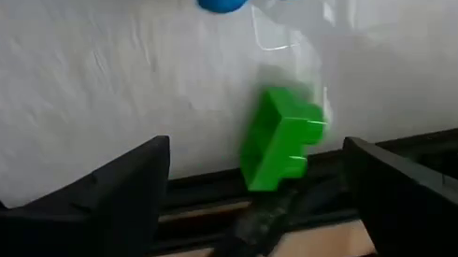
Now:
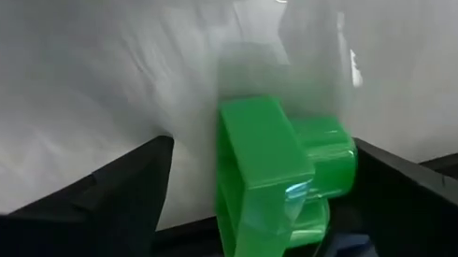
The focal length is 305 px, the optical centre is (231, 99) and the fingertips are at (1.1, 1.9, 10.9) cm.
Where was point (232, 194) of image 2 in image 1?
[265, 132]
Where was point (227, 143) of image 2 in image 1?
[269, 104]
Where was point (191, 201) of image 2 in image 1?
[225, 153]
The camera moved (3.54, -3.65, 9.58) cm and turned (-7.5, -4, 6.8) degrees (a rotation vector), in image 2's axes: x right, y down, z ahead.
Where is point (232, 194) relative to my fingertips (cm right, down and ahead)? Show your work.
Match in image 1: (265, 132)
Lens distortion: small
Without the rotation = (265, 132) rotated by (7.5, 4, -6.8) degrees = (288, 87)
Shift in y = 87 - 194 = -107 px
Pixels from centre = 87 - 99 = -12 px
Depth = (focal length × move down - pixels from centre × move ahead) / shift = (305 × (-3.65) - (-12) × 9.58) / (-107) = (-1113.25 - (-114.96)) / (-107) = -998.29 / (-107) = 9.3 cm
Right of the camera = (x - centre x) × depth / focal length = (232 - 231) × 9.3 / 305 = 0.0 cm
Down from the camera = (y - centre y) × depth / focal length = (194 - 99) × 9.3 / 305 = 2.9 cm
From the fingertips = (right, down, depth) - fingertips = (0.0, 2.9, 9.3) - (1.1, 1.9, 10.9) = (-1.1, 1.0, -1.6) cm
Between the fingers? yes
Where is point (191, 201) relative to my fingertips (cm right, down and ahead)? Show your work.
Match in image 1: (225, 153)
Lens distortion: small
Without the rotation = (225, 153) rotated by (7.5, 4, -6.8) degrees = (250, 112)
Shift in y = 112 - 201 = -89 px
Pixels from centre = 112 - 99 = 13 px
Depth = (focal length × move down - pixels from centre × move ahead) / shift = (305 × (-3.65) - 13 × 9.58) / (-89) = (-1113.25 - 124.54) / (-89) = -1237.79 / (-89) = 13.9 cm
Right of the camera = (x - centre x) × depth / focal length = (191 - 231) × 13.9 / 305 = -1.8 cm
Down from the camera = (y - centre y) × depth / focal length = (201 - 99) × 13.9 / 305 = 4.6 cm
From the fingertips = (right, down, depth) - fingertips = (-1.8, 4.6, 13.9) - (1.1, 1.9, 10.9) = (-2.9, 2.7, 3.0) cm
Between the fingers? no
